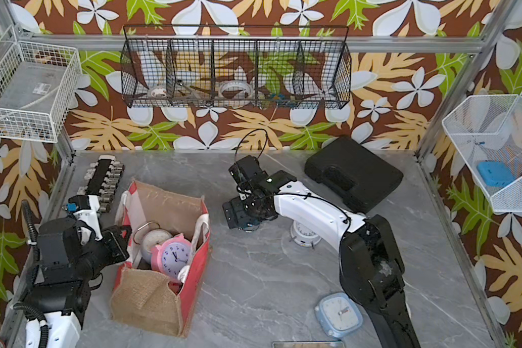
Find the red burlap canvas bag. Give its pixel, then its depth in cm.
(141, 296), 76.0 cm
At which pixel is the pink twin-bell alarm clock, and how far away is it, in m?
(167, 257), 0.850 m
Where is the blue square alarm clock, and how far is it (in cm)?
(337, 313), 85.8 cm
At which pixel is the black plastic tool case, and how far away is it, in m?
(370, 173), 1.117 m
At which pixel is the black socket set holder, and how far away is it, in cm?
(101, 180), 113.6 cm
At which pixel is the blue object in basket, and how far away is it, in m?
(494, 173), 0.818 m
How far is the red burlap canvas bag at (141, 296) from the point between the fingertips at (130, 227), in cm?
14.5
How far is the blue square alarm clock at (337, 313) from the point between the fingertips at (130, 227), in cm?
51.1
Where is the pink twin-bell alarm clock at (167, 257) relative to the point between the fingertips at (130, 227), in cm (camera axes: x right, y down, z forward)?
7.1, 7.4, 5.6
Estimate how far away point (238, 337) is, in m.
0.86
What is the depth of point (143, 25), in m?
0.93
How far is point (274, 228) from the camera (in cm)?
103.5
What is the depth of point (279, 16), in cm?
91.1
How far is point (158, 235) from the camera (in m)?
0.92
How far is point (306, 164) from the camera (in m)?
1.14
